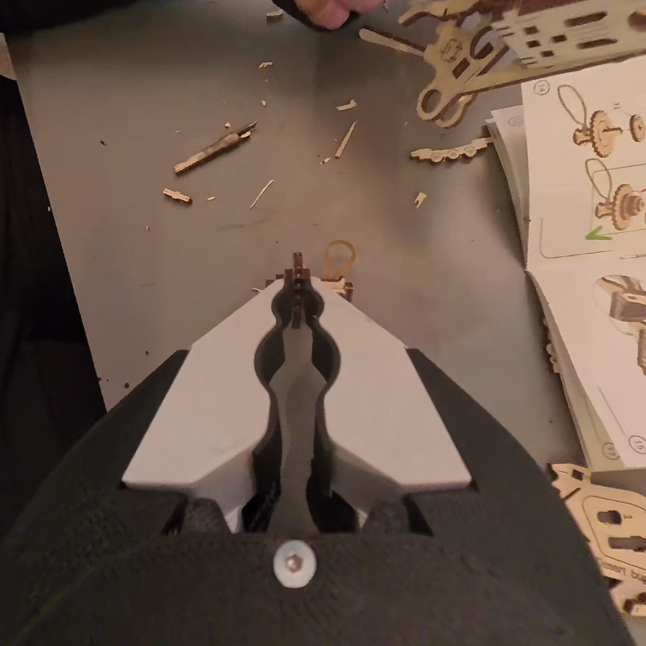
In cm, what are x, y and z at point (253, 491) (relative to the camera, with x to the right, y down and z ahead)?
(-1.5, 3.4, 7.3)

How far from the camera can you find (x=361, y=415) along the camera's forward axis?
0.078m

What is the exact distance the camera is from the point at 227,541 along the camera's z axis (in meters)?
0.052

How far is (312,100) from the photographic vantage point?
0.706 feet

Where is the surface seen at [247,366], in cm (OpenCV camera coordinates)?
(-1.9, 1.1, 8.8)

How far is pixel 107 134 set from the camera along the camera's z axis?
0.734 feet

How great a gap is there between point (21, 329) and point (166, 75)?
0.209 m

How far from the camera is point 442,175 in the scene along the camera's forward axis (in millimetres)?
193

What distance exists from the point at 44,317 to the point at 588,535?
35.1cm

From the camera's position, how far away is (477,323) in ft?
0.561

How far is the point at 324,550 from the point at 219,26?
312 millimetres

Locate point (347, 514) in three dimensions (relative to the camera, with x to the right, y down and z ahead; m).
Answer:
(0.010, 0.080, 0.153)

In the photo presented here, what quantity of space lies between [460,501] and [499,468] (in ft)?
0.038

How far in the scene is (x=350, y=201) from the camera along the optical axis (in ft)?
0.638

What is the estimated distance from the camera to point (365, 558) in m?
0.051

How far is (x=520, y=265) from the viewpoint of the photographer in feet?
0.581

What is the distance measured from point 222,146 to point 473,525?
0.713 ft

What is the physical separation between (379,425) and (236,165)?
0.609ft
